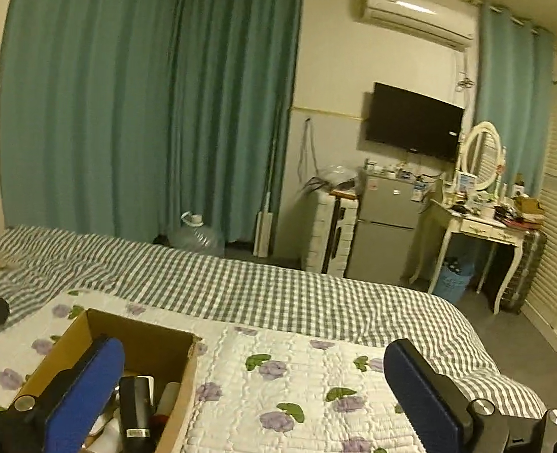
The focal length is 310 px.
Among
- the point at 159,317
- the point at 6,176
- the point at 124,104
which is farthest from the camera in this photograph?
the point at 124,104

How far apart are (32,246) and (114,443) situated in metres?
0.762

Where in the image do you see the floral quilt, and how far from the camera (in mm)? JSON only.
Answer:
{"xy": [307, 440], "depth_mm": 358}

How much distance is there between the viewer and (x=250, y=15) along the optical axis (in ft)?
6.610

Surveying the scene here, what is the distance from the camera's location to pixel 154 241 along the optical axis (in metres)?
2.383

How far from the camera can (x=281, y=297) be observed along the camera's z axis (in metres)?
0.679

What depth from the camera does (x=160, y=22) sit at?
177.0 cm

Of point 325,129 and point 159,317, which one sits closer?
point 159,317

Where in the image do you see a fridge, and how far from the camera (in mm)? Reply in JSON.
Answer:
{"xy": [388, 231], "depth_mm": 2018}

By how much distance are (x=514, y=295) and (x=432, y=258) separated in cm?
83.4

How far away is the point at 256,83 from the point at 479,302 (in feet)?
8.093

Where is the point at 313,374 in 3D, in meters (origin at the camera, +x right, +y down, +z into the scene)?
(0.063, 0.248, 0.489)

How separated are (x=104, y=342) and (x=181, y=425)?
11.92 inches

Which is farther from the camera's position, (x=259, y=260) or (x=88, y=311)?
(x=259, y=260)

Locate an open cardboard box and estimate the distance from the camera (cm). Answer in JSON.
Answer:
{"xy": [175, 434], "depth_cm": 28.2}

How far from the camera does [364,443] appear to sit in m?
0.347

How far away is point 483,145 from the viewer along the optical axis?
6.618ft

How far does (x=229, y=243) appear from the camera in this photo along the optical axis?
257.1 centimetres

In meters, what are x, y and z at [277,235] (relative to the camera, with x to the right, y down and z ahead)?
(-0.010, 0.071, 2.508)

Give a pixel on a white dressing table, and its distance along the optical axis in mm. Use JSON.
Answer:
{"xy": [479, 231], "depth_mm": 1841}

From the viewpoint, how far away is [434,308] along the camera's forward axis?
0.728m

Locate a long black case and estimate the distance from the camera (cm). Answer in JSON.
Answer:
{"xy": [134, 409], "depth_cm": 31.0}
